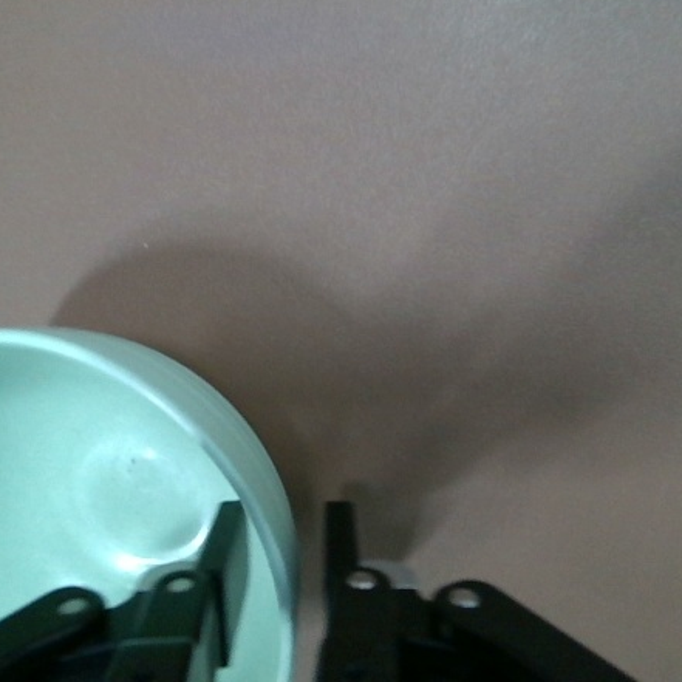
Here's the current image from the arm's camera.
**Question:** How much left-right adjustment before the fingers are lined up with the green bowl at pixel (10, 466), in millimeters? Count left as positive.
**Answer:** +87

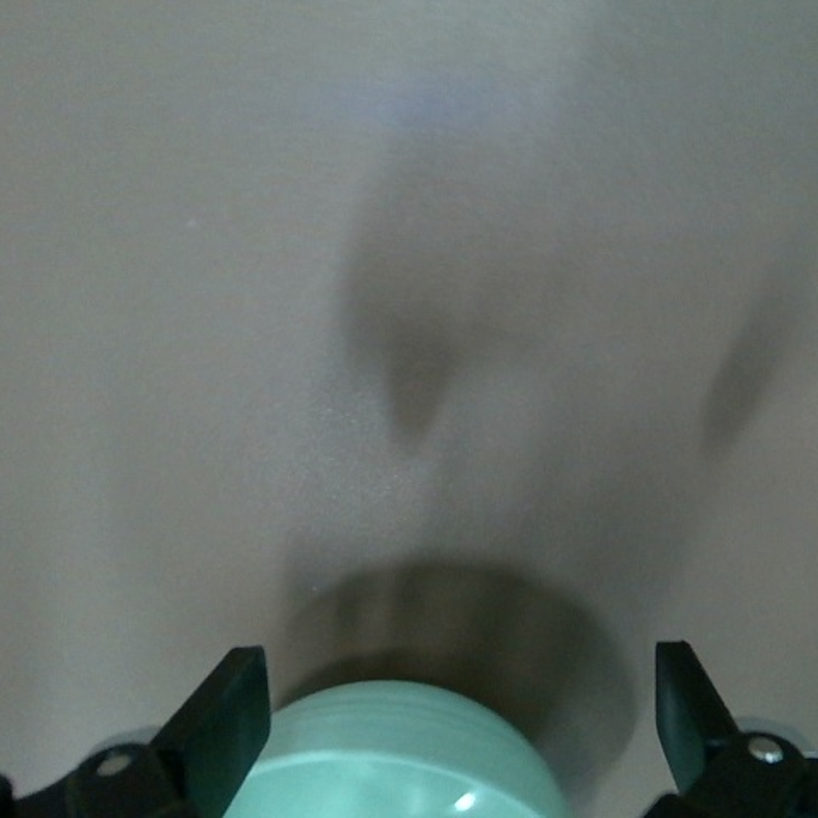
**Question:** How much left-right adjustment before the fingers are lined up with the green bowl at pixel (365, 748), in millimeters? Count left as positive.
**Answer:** +27

